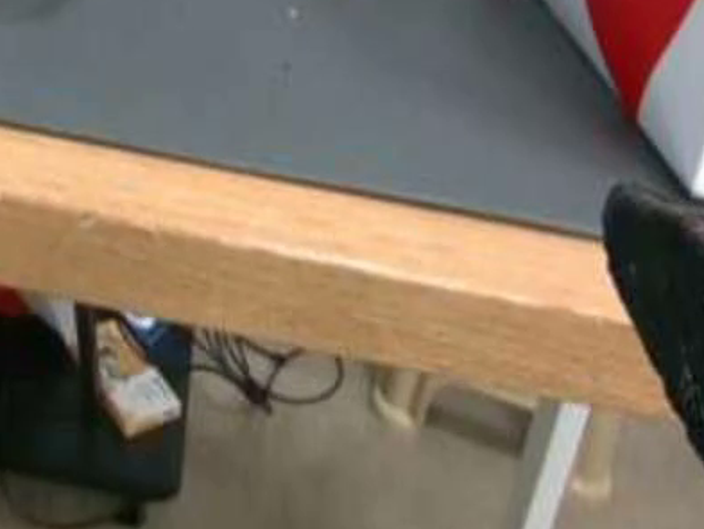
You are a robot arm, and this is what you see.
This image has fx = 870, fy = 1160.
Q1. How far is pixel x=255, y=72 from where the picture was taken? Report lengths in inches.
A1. 12.2 inches.

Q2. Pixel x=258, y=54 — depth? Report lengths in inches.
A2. 12.8 inches.

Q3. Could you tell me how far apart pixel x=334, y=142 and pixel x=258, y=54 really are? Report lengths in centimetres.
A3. 6.2 centimetres.

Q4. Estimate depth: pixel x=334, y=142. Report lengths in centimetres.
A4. 27.9 centimetres.

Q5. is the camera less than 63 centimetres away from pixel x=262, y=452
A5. No.

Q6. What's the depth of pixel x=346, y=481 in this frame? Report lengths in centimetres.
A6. 140.5 centimetres.

